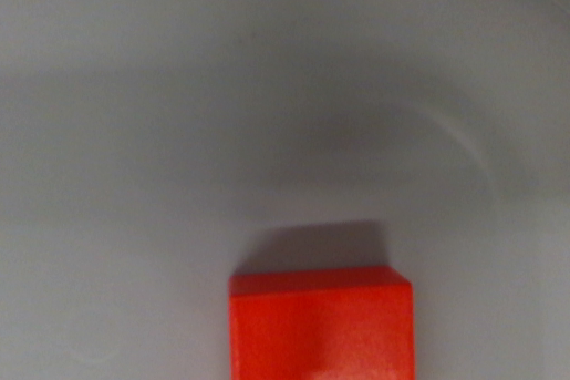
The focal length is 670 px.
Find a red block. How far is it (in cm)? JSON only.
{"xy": [323, 328], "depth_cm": 15.9}
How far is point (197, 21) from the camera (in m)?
0.167
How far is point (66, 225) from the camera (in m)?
0.169
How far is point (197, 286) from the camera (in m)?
0.174
